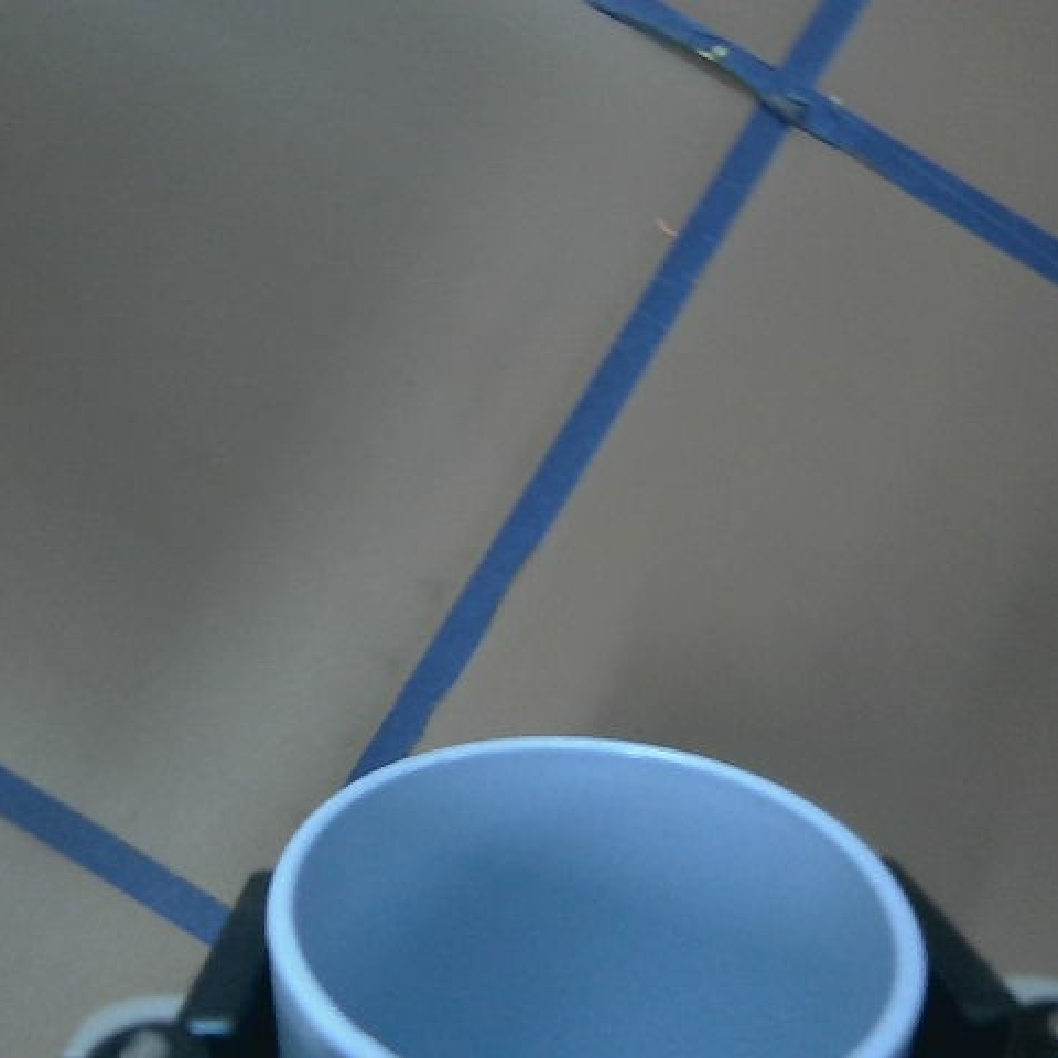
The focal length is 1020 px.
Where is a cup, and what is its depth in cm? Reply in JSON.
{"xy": [594, 926], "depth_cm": 16.2}
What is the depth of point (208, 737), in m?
0.241
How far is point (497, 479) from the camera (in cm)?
24.6
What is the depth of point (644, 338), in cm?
24.8
